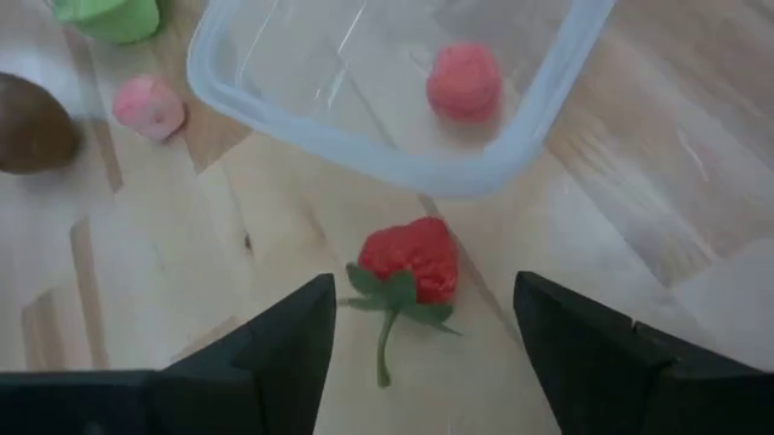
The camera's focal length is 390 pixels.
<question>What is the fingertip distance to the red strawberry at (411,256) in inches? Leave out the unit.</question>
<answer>0.5</answer>
